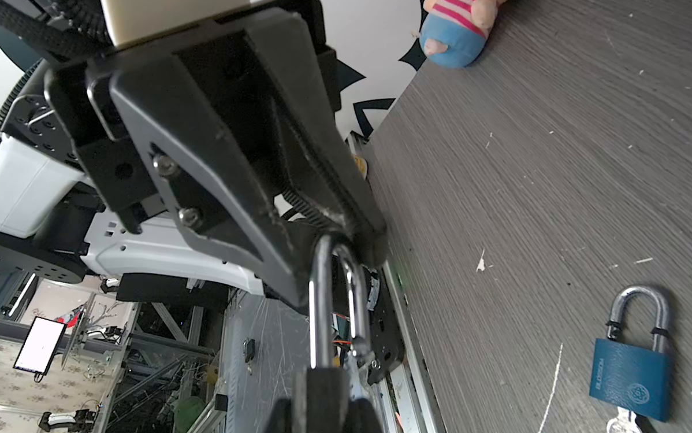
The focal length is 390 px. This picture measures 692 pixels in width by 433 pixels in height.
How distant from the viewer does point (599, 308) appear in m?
0.28

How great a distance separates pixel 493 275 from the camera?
36.2 cm

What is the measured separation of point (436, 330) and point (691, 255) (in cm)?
20.8

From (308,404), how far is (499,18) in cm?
50.2

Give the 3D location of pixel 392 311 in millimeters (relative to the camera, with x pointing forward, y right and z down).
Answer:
(451, 50, 100)

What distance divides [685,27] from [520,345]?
25.0 cm

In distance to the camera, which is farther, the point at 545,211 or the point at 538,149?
the point at 538,149

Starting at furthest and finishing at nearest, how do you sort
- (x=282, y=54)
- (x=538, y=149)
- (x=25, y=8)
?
(x=538, y=149), (x=25, y=8), (x=282, y=54)

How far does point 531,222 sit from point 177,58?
1.048ft

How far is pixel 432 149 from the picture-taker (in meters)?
0.50

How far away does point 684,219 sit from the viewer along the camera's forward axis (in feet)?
0.84

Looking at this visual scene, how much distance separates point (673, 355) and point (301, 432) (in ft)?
0.85

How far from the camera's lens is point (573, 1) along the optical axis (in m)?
0.38

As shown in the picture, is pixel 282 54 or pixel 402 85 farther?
pixel 402 85

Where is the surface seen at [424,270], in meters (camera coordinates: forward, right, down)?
(0.439, 0.084, 0.055)

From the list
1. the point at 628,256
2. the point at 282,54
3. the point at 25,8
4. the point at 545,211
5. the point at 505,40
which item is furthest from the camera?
the point at 505,40

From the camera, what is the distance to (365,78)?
25.98 inches

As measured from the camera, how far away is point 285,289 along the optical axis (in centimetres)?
9.8

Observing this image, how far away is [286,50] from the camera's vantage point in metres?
0.12

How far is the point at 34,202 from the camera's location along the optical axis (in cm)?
30.6

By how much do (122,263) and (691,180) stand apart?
1.578 ft

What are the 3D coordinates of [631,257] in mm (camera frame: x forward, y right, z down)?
(274, 190, 25)

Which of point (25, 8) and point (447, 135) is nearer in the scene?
point (25, 8)
